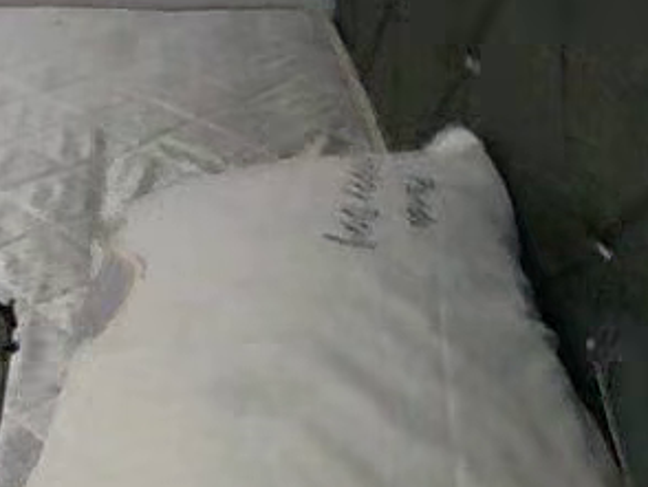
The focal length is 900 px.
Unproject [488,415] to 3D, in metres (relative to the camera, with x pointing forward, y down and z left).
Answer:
(0.439, 0.083, -0.077)

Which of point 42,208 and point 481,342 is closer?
point 481,342

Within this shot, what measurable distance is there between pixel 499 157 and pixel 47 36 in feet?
2.63

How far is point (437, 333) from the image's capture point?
48.4 centimetres

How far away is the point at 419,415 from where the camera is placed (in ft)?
1.40

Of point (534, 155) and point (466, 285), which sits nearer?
point (466, 285)

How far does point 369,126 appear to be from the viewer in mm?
1096

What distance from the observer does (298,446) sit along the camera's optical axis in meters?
0.41

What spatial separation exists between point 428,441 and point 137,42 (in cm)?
99.2

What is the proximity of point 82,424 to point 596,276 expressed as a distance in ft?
1.03

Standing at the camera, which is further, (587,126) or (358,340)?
(587,126)

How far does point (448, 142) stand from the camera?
747 mm

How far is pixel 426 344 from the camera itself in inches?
18.62

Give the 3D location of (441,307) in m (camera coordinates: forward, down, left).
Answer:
(0.507, 0.036, -0.063)

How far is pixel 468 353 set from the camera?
0.48 m

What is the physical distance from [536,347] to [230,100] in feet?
2.32

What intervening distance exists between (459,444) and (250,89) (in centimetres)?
81.5

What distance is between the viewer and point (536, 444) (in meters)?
0.43

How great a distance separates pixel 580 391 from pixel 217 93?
0.70 meters

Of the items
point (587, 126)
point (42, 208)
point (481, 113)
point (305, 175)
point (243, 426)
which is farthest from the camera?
point (42, 208)

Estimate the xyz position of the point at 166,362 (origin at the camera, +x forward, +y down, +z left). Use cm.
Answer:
(46.9, 6.3, 8.4)

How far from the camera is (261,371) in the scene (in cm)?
44.7

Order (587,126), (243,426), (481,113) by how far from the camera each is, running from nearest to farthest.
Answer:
(243,426) < (587,126) < (481,113)
